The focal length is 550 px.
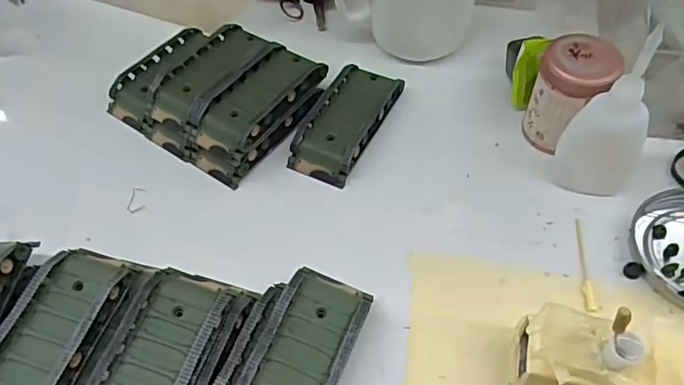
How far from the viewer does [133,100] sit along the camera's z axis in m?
0.408

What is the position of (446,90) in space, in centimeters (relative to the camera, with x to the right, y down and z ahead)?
(7.5, -7.4, 39.4)

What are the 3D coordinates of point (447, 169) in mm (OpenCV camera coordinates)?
(70, -15, 363)

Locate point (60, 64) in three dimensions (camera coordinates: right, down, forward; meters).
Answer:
(-0.276, -0.125, 0.537)

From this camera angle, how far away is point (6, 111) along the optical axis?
0.516 m

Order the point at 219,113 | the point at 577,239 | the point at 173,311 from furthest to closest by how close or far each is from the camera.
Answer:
the point at 219,113 > the point at 577,239 > the point at 173,311

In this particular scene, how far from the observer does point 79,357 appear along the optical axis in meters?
0.277

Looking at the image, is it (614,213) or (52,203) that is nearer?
(614,213)

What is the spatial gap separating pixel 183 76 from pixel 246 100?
5.2 centimetres

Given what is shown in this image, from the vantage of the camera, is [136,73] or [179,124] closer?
[179,124]

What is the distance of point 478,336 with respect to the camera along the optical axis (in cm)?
29.3

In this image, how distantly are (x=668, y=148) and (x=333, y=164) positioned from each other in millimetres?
221

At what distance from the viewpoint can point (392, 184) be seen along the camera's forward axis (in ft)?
1.182

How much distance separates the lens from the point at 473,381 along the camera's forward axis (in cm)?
28.0

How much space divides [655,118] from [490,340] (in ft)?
0.658

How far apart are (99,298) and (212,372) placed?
0.072 meters

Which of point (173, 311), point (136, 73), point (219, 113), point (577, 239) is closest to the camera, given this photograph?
point (173, 311)

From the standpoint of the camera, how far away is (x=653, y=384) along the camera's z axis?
0.801 ft

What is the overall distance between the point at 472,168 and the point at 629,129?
9.6 centimetres

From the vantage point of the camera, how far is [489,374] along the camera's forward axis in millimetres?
280

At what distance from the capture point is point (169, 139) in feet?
1.248

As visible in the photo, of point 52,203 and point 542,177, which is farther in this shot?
point 52,203
